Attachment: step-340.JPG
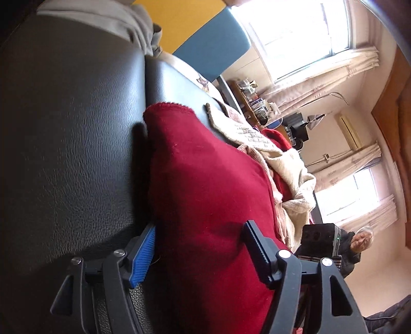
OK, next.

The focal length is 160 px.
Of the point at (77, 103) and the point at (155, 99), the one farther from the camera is the point at (155, 99).
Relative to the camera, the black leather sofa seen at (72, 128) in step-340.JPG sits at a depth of 10.1cm.
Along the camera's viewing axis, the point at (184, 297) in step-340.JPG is 9.1cm out.
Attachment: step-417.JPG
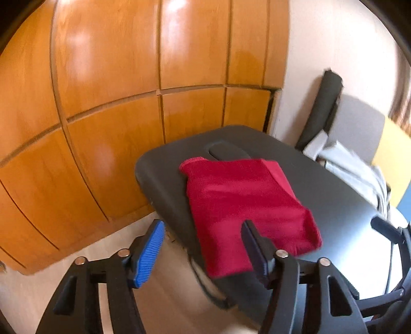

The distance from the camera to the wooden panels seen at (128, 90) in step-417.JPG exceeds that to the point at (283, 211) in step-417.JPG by 19.5cm.
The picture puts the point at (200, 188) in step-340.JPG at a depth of 11.7cm.
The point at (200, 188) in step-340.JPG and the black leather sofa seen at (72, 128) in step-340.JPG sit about 12.6cm from each other.
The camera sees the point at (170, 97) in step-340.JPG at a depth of 24.7cm.
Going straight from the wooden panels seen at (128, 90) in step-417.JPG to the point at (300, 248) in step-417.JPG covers 66.2cm.
